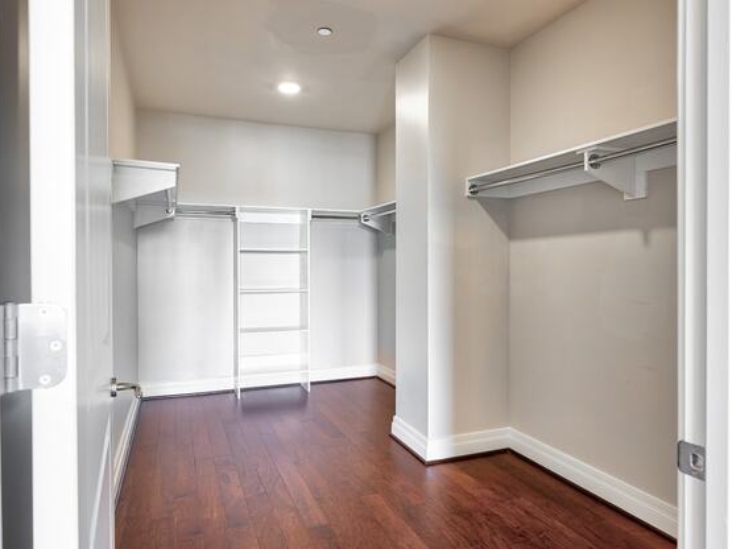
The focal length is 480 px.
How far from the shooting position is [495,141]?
290 cm

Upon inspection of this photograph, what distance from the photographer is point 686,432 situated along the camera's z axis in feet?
2.34

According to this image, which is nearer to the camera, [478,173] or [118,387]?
[118,387]

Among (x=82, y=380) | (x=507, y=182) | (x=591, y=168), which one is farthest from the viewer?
(x=507, y=182)

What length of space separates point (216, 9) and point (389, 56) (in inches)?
41.6

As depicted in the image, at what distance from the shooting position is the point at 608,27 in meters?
2.24

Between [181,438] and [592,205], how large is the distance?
2.79m

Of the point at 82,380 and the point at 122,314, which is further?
the point at 122,314

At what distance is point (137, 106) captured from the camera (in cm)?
391

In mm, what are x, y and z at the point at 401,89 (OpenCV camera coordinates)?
(228, -1180, 3066)

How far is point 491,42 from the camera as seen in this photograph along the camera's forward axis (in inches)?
112

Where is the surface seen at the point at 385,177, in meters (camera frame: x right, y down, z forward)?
(0.19, -0.92, 4.58)

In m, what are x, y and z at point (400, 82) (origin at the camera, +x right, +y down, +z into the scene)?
(0.22, -1.23, 3.08)

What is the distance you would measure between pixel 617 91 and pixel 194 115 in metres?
3.30

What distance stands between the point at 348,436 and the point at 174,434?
1.14m

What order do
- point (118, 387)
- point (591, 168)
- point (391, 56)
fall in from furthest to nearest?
point (391, 56)
point (591, 168)
point (118, 387)

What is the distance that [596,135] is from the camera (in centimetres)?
232

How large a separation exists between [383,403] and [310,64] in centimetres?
255

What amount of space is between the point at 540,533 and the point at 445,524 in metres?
0.39

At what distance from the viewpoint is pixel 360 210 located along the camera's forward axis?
4.51m

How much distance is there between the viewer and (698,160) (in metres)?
0.69

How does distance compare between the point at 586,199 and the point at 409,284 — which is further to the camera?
the point at 409,284

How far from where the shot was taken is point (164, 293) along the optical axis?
13.3 ft
